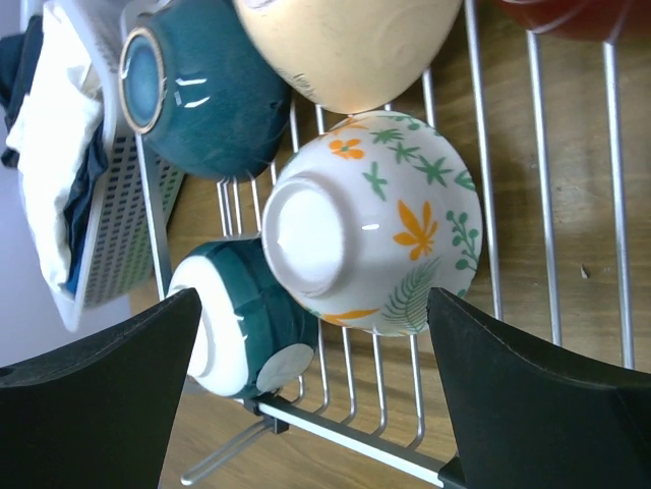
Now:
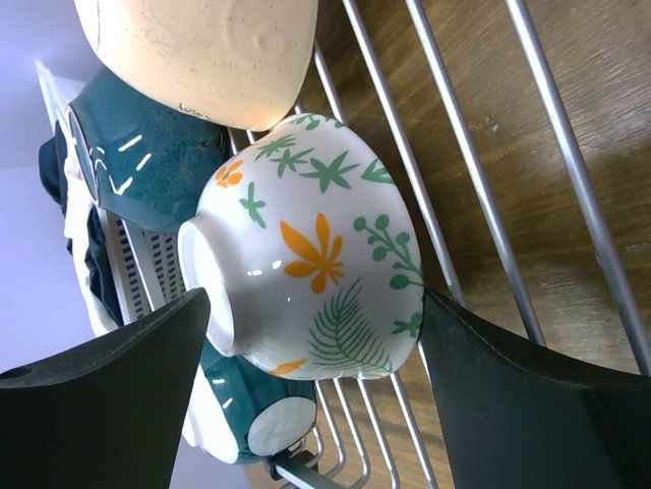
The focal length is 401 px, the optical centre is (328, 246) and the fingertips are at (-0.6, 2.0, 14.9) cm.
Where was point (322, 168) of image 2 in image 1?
[428, 166]
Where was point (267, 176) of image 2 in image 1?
[388, 160]
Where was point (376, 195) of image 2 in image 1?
[462, 197]
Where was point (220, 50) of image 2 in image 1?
[367, 46]
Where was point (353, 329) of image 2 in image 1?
[421, 293]
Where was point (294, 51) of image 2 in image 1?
[414, 65]
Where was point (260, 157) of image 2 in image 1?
[378, 142]
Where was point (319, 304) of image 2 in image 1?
[410, 269]
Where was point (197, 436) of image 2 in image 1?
[209, 363]
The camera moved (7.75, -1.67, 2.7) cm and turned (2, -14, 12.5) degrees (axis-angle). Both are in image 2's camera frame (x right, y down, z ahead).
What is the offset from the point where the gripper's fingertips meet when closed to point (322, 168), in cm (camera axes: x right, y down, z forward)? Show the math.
Match in image 1: (428, 166)
Lens distortion: small
With the camera's turn undone = (428, 166) rotated by (-2, 14, -12.5) degrees = (518, 141)
Parallax in x = 518 − 322 = 196 px
Pixels from centre = 518 − 328 = 190 px
Depth = (focal length × move right − pixels from centre × move ahead) / parallax = (401 × 7.75 − 190 × 2.7) / 196 = (3107.75 − 513) / 196 = 2594.75 / 196 = 13.2 cm
Right of the camera = (x − centre x) × depth / focal length = (322 − 328) × 13.2 / 401 = -0.2 cm
Down from the camera = (y − centre y) × depth / focal length = (168 − 246) × 13.2 / 401 = -2.6 cm
From the fingertips = (right, down, depth) − fingertips = (-0.2, -2.6, 13.2) − (-0.6, 2.0, 14.9) = (0.4, -4.6, -1.7) cm
Between the fingers? no
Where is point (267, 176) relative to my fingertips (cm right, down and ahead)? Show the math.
Match in image 1: (388, 160)
Lens distortion: small
With the camera's turn undone = (388, 160) rotated by (-2, 14, -12.5) degrees = (472, 147)
Parallax in x = 472 − 267 = 205 px
Pixels from centre = 472 − 328 = 144 px
Depth = (focal length × move right − pixels from centre × move ahead) / parallax = (401 × 7.75 − 144 × 2.7) / 205 = (3107.75 − 388.8) / 205 = 2718.95 / 205 = 13.3 cm
Right of the camera = (x − centre x) × depth / focal length = (267 − 328) × 13.3 / 401 = -2.0 cm
Down from the camera = (y − centre y) × depth / focal length = (176 − 246) × 13.3 / 401 = -2.3 cm
From the fingertips = (right, down, depth) − fingertips = (-2.0, -2.3, 13.3) − (-0.6, 2.0, 14.9) = (-1.4, -4.3, -1.6) cm
Between the fingers? no
